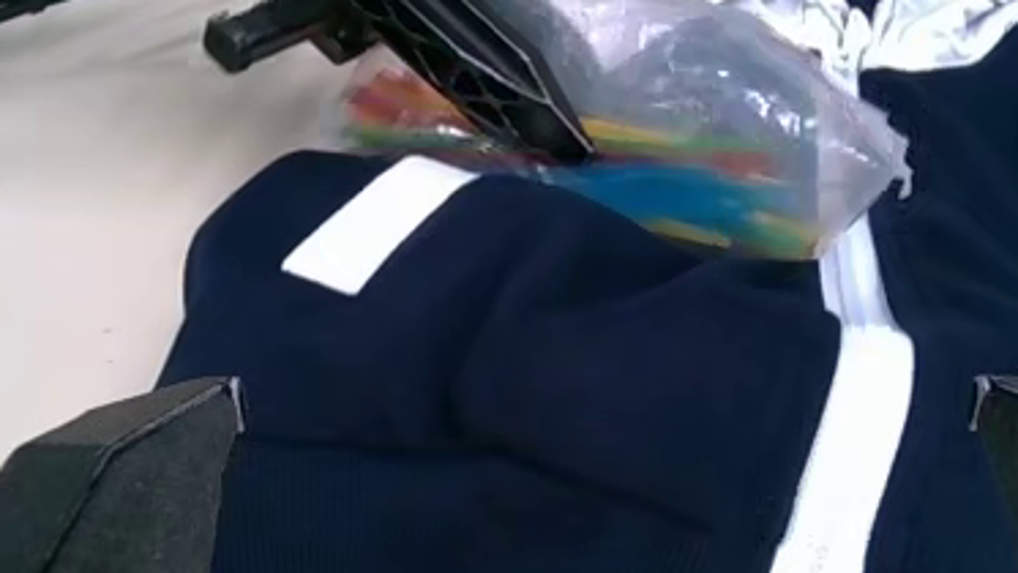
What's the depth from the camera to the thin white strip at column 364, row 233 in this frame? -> About 249 mm.
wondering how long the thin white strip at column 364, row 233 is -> My estimate is 42 mm.
